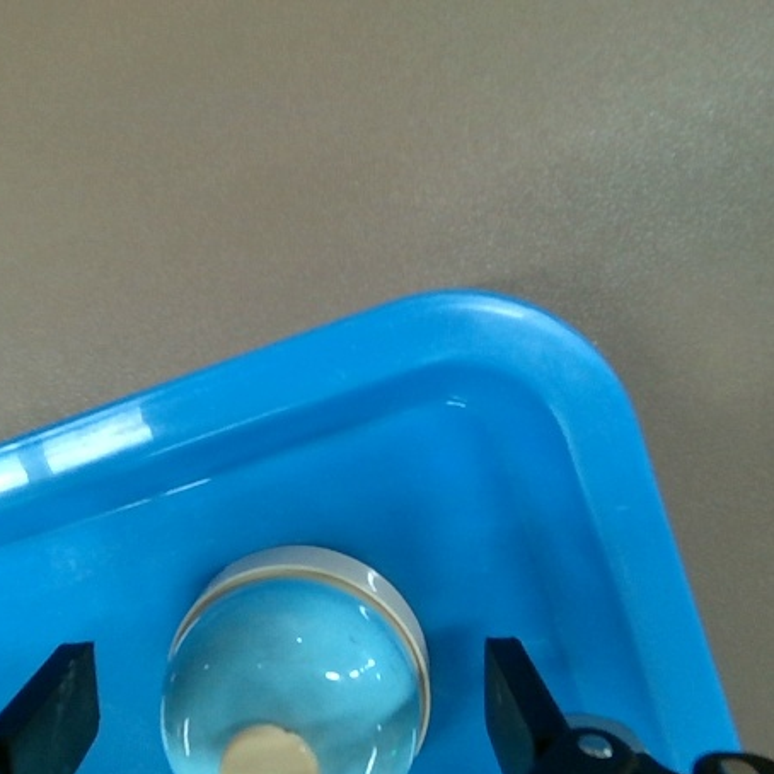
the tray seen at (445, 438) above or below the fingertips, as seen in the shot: above
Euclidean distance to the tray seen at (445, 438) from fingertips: 6.5 cm
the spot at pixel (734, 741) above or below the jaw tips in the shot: below
